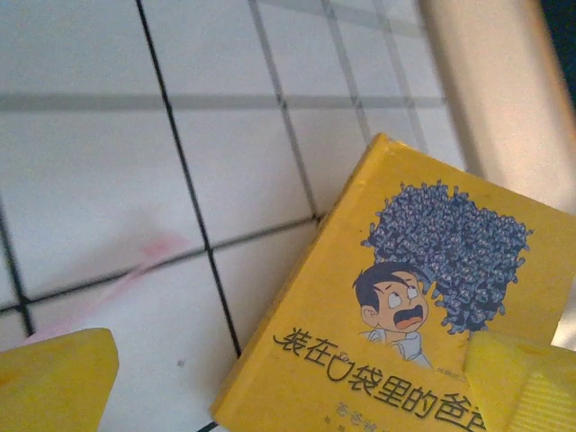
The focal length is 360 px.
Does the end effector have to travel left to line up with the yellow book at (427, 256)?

Nope.

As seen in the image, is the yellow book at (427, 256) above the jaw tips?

Yep.

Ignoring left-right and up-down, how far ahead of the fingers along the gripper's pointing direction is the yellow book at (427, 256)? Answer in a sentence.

To be level with the yellow book at (427, 256), the gripper must still advance 4.7 in.

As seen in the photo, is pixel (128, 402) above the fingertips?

Nope.

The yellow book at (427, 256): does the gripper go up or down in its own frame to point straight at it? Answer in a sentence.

To aim directly at the yellow book at (427, 256), the end effector must shift, in its own frame, down.

